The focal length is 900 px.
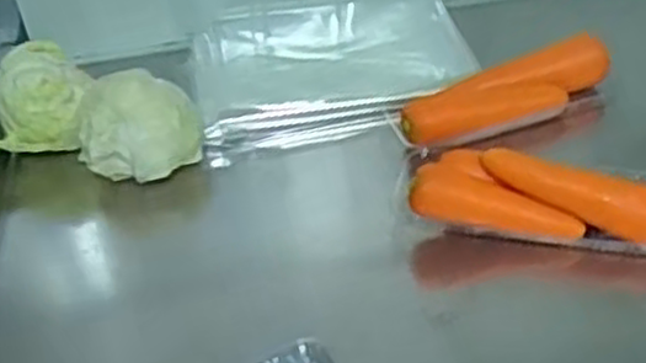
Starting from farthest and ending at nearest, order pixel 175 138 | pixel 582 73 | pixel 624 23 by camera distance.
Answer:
pixel 624 23
pixel 582 73
pixel 175 138

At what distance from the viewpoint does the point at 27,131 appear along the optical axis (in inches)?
32.65

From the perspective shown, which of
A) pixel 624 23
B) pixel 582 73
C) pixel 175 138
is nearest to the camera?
pixel 175 138

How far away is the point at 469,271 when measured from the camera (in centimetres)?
77.0

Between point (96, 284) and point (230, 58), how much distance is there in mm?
422

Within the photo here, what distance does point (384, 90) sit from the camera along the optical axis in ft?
3.018

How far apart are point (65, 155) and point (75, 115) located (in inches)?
2.52

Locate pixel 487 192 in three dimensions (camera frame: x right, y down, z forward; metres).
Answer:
(0.138, 0.009, 0.745)

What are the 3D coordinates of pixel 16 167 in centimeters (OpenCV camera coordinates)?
(-29.4, -1.3, 86.7)

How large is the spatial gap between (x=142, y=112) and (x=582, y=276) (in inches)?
15.95

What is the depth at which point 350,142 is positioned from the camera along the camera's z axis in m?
0.922

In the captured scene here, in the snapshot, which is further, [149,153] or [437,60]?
[437,60]

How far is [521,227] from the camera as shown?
2.431 ft

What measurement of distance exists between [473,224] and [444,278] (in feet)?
0.186

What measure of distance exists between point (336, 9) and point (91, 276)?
0.502 meters

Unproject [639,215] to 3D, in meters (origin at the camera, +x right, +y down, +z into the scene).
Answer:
(0.255, 0.028, 0.718)

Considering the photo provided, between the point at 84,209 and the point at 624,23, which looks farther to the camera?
the point at 624,23

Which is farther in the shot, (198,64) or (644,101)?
(644,101)

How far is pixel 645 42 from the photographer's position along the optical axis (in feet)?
3.942

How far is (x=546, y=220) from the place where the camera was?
28.95 inches

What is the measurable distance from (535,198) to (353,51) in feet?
1.044

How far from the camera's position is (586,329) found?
682 mm

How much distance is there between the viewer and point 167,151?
2.669 ft
